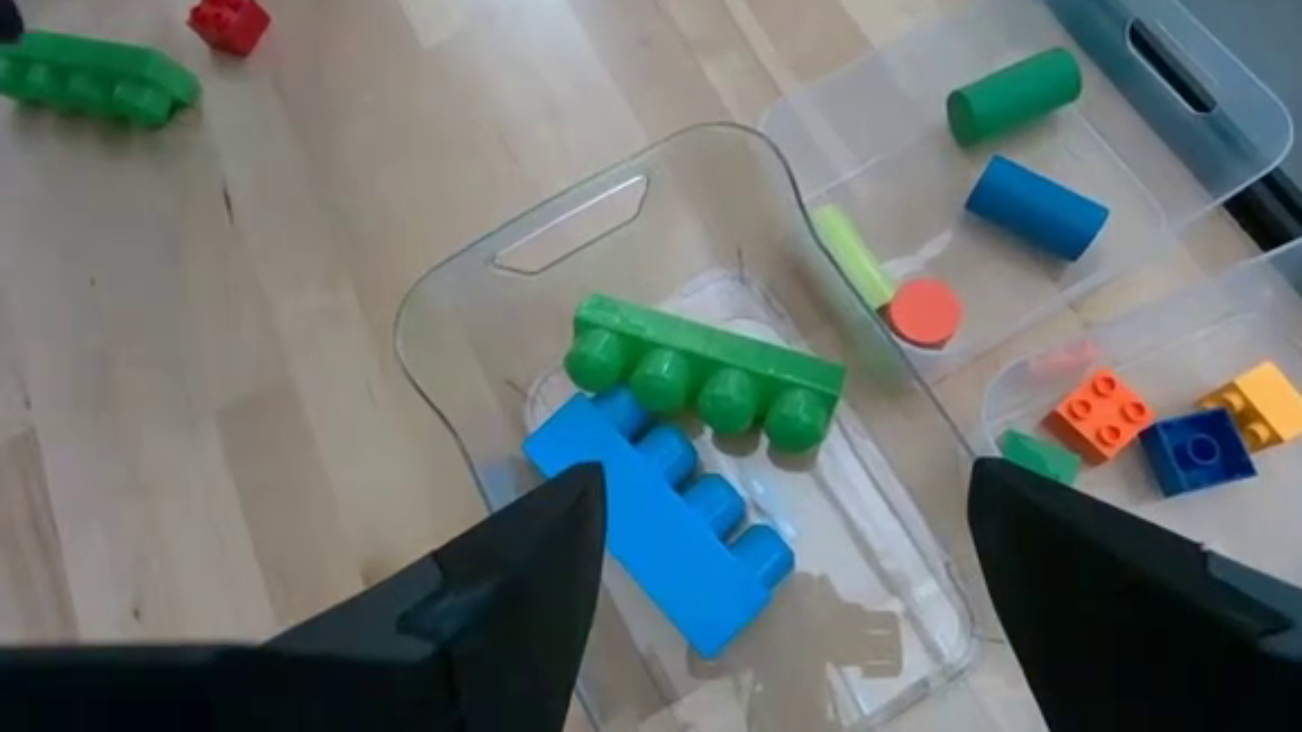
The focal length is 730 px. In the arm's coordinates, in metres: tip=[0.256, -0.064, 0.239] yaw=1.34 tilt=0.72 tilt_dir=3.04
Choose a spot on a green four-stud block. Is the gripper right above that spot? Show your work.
Green four-stud block: pixel (685, 362)
Where the gripper would land: (805, 608)
Gap right in the picture ≈ -0.049 m
Gap up in the picture ≈ 0.105 m
Picture right, in the arm's axes = (cos(yaw), sin(yaw)) = (cos(1.34), sin(1.34)) = (0.229, 0.973)
Picture up, in the arm's axes = (-sin(yaw), cos(yaw)) = (-0.973, 0.229)
Move = gap right × picture right + gap up × picture up = -0.049 × (0.229, 0.973) + 0.105 × (-0.973, 0.229) = (-0.113, -0.024) m
New position = tip + move = (0.256, -0.064) + (-0.113, -0.024) = (0.143, -0.088) m
Length of the move = √((-0.113)² + (-0.024)²) = 0.116 m
Lined up (within 0.02 m)? 0.116 ≥ 0.02, so no
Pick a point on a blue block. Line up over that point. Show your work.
Blue block: pixel (710, 578)
Where the gripper would land: (805, 608)
Gap right in the picture ≈ -0.039 m
Gap up in the picture ≈ 0.010 m
Picture right, in the arm's axes = (cos(yaw), sin(yaw)) = (cos(1.34), sin(1.34)) = (0.229, 0.973)
Picture up, in the arm's axes = (-sin(yaw), cos(yaw)) = (-0.973, 0.229)
Move = gap right × picture right + gap up × picture up = -0.039 × (0.229, 0.973) + 0.010 × (-0.973, 0.229) = (-0.019, -0.036) m
New position = tip + move = (0.256, -0.064) + (-0.019, -0.036) = (0.237, -0.100) m
Length of the move = √((-0.019)² + (-0.036)²) = 0.041 m
Lined up to begin with (within 0.02 m)? 0.041 ≥ 0.02, so no
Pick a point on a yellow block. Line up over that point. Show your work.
Yellow block: pixel (1273, 416)
Where the gripper would land: (805, 608)
Gap right in the picture ≈ 0.204 m
Gap up in the picture ≈ 0.076 m
Picture right, in the arm's axes = (cos(yaw), sin(yaw)) = (cos(1.34), sin(1.34)) = (0.229, 0.973)
Picture up, in the arm's axes = (-sin(yaw), cos(yaw)) = (-0.973, 0.229)
Move = gap right × picture right + gap up × picture up = 0.204 × (0.229, 0.973) + 0.076 × (-0.973, 0.229) = (-0.027, 0.216) m
New position = tip + move = (0.256, -0.064) + (-0.027, 0.216) = (0.229, 0.152) m
Length of the move = √((-0.027)² + 0.216²) = 0.218 m
Lined up to begin with (within 0.02 m)? 0.218 ≥ 0.02, so no
